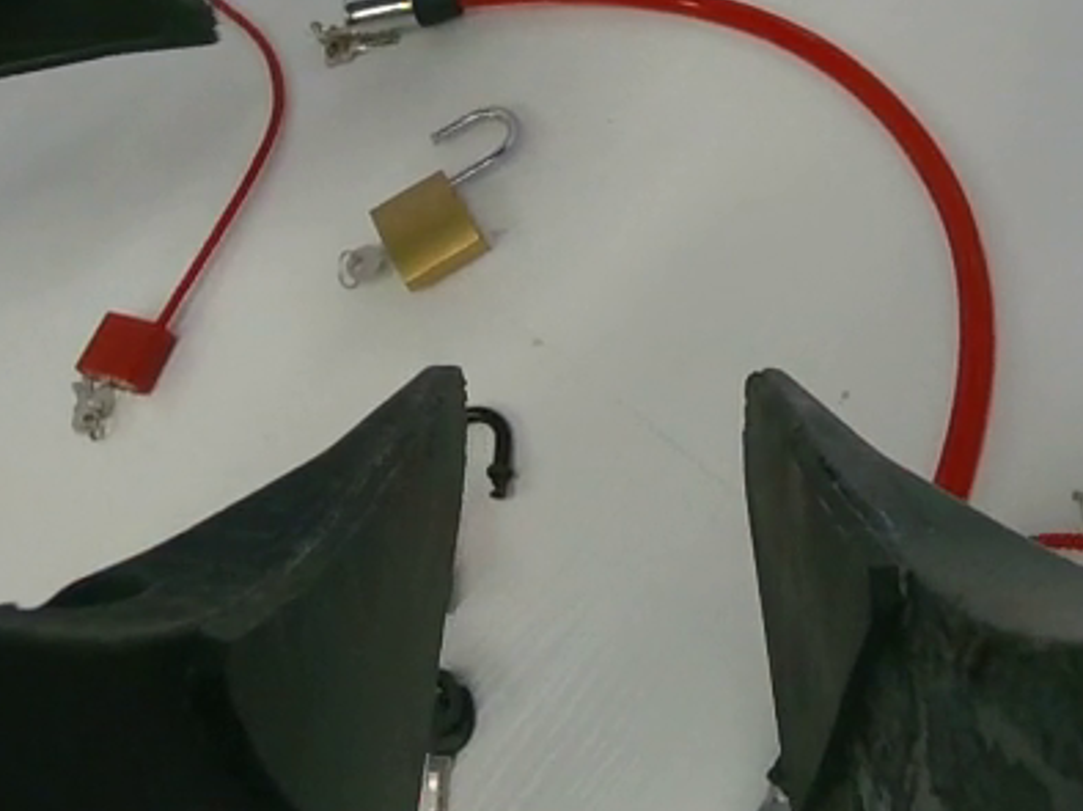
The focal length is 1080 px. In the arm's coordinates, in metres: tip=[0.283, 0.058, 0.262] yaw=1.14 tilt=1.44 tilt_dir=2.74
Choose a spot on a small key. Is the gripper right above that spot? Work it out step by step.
Small key: pixel (454, 740)
Spot straight below the gripper: (790, 713)
Error right in the picture: about -0.116 m
Error up in the picture: about -0.005 m
Picture right, in the arm's axes = (cos(yaw), sin(yaw)) = (cos(1.14), sin(1.14)) = (0.418, 0.909)
Picture up, in the arm's axes = (-sin(yaw), cos(yaw)) = (-0.909, 0.418)
Move = error right * picture right + error up * picture up = -0.116 * (0.418, 0.909) + (-0.005) * (-0.909, 0.418) = (-0.044, -0.108) m
New position = tip + move = (0.283, 0.058) + (-0.044, -0.108) = (0.239, -0.050) m
Distance to move = sqrt((-0.044)^2 + (-0.108)^2) = 0.117 m
Lined up (within 0.02 m)? 0.117 >= 0.02, so no
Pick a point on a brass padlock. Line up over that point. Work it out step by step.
Brass padlock: pixel (430, 235)
Spot straight below the gripper: (790, 713)
Error right in the picture: about -0.139 m
Error up in the picture: about 0.202 m
Picture right, in the arm's axes = (cos(yaw), sin(yaw)) = (cos(1.14), sin(1.14)) = (0.418, 0.909)
Picture up, in the arm's axes = (-sin(yaw), cos(yaw)) = (-0.909, 0.418)
Move = error right * picture right + error up * picture up = -0.139 * (0.418, 0.909) + 0.202 * (-0.909, 0.418) = (-0.242, -0.042) m
New position = tip + move = (0.283, 0.058) + (-0.242, -0.042) = (0.041, 0.016) m
Distance to move = sqrt((-0.242)^2 + (-0.042)^2) = 0.246 m
Already lined up (within 0.02 m)? 0.246 >= 0.02, so no
